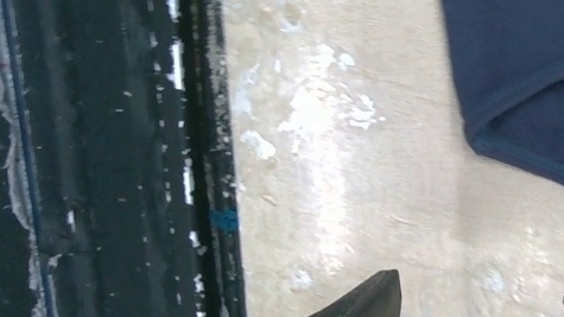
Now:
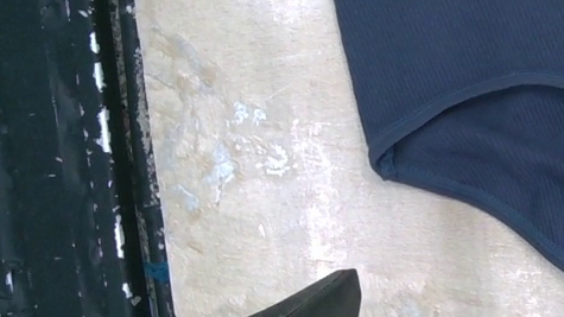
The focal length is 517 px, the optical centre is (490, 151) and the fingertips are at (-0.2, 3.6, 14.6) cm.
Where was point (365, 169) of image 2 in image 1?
[458, 129]
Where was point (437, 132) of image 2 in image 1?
[539, 106]
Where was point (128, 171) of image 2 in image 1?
[197, 111]
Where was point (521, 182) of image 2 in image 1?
out of view
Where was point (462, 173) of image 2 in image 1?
[561, 153]
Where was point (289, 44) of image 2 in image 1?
out of view
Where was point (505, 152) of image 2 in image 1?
out of view
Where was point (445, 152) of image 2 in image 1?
[546, 129]
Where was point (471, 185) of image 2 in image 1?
out of view
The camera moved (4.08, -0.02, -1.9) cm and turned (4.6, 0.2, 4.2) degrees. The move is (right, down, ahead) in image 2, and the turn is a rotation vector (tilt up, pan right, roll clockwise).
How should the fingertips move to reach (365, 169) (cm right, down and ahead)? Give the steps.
In image 1: (458, 129)
Lens distortion: small
Without the rotation = (458, 129) rotated by (-4.6, -0.2, -4.2) degrees = (456, 173)
Disparity in x = 456 - 365 = 91 px
Pixels from centre = 456 - 490 = -34 px
Depth = (focal length · move right - pixels from centre · move ahead) / disparity = (517 · 4.08 - (-34) · (-1.9)) / 91 = (2109.36 - 64.6) / 91 = 2044.76 / 91 = 22.5 cm
Right of the camera = (x - centre x) · depth / focal length = (365 - 490) · 22.5 / 517 = -5.4 cm
Down from the camera = (y - centre y) · depth / focal length = (169 - 151) · 22.5 / 517 = 0.8 cm
Offset = (right, down, depth) - fingertips = (-5.4, 0.8, 22.5) - (-0.2, 3.6, 14.6) = (-5.2, -2.8, 7.9) cm
Would the fingertips close on that exact spot? no
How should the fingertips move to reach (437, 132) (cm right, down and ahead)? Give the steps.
In image 1: (539, 106)
Lens distortion: small
Without the rotation = (539, 106) rotated by (-4.6, -0.2, -4.2) degrees = (535, 144)
Disparity in x = 535 - 437 = 98 px
Pixels from centre = 535 - 490 = 45 px
Depth = (focal length · move right - pixels from centre · move ahead) / disparity = (517 · 4.08 - 45 · (-1.9)) / 98 = (2109.36 - (-85.5)) / 98 = 2194.86 / 98 = 22.4 cm
Right of the camera = (x - centre x) · depth / focal length = (437 - 490) · 22.4 / 517 = -2.3 cm
Down from the camera = (y - centre y) · depth / focal length = (132 - 151) · 22.4 / 517 = -0.8 cm
Offset = (right, down, depth) - fingertips = (-2.3, -0.8, 22.4) - (-0.2, 3.6, 14.6) = (-2.1, -4.4, 7.8) cm
Would the fingertips close on that exact spot? no
